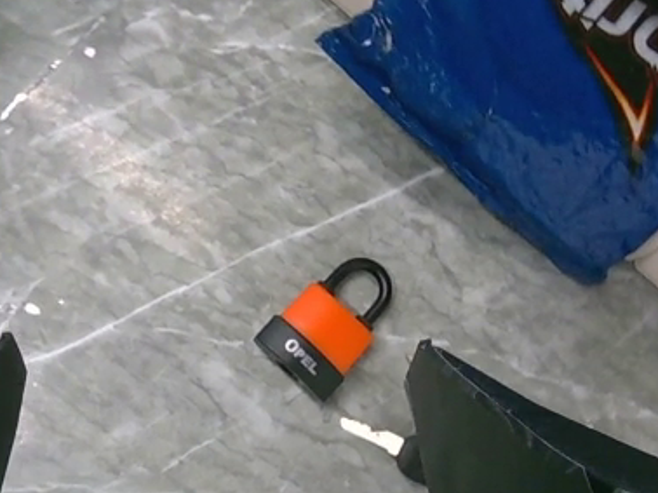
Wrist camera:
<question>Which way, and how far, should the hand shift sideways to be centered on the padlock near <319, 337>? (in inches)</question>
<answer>1.7 in to the right</answer>
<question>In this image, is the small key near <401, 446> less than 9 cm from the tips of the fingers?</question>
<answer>nope</answer>
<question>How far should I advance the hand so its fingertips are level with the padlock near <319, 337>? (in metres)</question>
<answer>around 0.109 m</answer>
